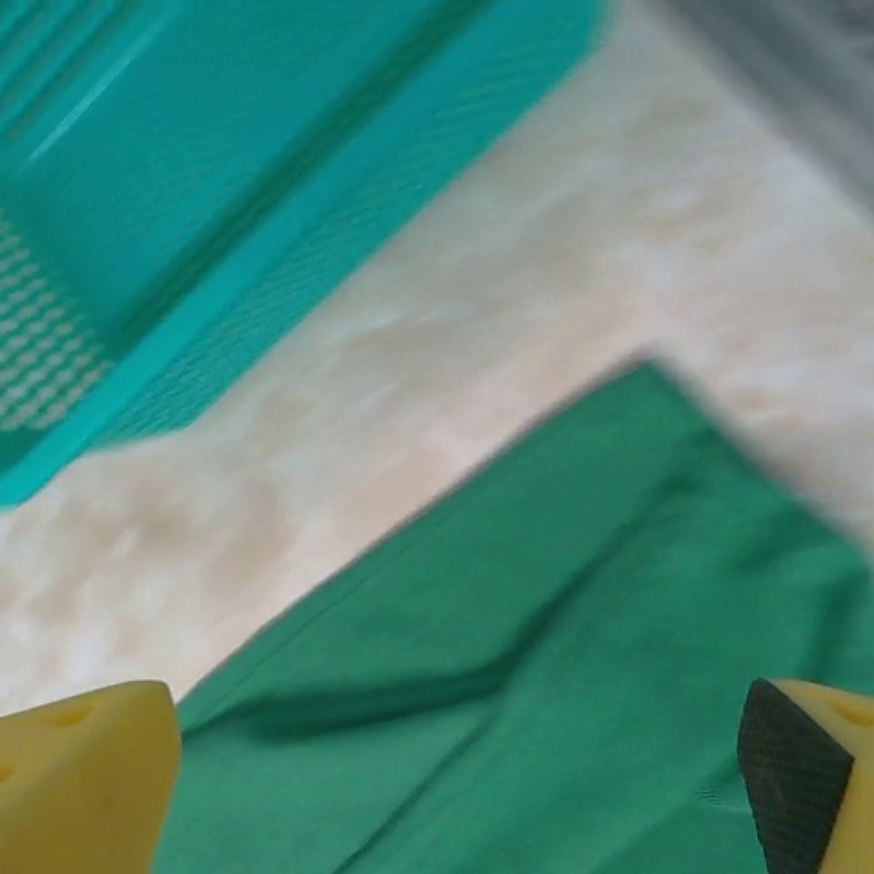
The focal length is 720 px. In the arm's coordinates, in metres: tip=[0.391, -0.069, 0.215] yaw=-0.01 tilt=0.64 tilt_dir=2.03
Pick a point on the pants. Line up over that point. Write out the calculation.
Pants: pixel (605, 638)
Where the gripper would land: (624, 587)
Offset right in the image ≈ -0.008 m
Offset up in the image ≈ -0.020 m
Image right, in the arm's axes = (cos(yaw), sin(yaw)) = (cos(-0.01), sin(-0.01)) = (1.000, -0.010)
Image up, in the arm's axes = (-sin(yaw), cos(yaw)) = (0.010, 1.000)
Move = offset right · image right + offset up · image up = -0.008 · (1.000, -0.010) + (-0.020) · (0.010, 1.000) = (-0.008, -0.020) m
Goal = tip + move = (0.391, -0.069) + (-0.008, -0.020) = (0.383, -0.089) m
Distance to move = √((-0.008)² + (-0.020)²) = 0.022 m
Lined up to begin with (within 0.02 m)? 0.022 ≥ 0.02, so no
